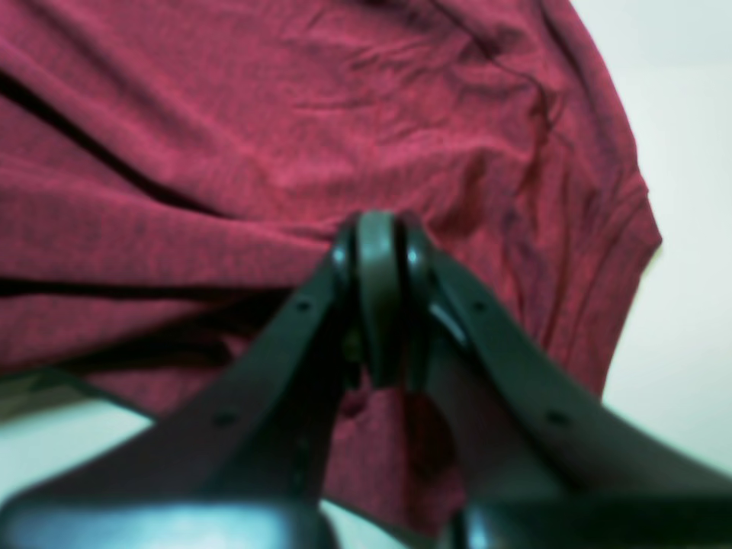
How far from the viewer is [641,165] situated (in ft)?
0.586

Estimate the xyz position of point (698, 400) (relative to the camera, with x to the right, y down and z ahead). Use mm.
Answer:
(130, 49, 154)

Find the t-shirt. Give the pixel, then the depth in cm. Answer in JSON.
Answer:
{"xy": [211, 114], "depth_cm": 18.4}

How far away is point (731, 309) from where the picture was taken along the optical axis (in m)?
0.164

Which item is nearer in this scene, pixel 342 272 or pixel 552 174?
pixel 342 272

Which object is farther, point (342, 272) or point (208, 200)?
point (208, 200)

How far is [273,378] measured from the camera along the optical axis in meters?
0.066

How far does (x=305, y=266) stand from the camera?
0.142 meters

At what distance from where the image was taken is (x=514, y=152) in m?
0.175

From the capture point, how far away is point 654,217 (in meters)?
0.173

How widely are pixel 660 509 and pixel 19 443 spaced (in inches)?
7.55

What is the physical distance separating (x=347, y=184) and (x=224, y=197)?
0.157 feet

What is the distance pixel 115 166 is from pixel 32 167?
0.029 metres

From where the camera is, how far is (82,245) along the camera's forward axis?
141 millimetres

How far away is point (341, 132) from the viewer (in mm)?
183

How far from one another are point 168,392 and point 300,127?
0.117 meters

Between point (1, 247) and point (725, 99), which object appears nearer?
point (1, 247)

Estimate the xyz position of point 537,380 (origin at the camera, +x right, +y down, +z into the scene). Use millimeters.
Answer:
(26, 16, 62)
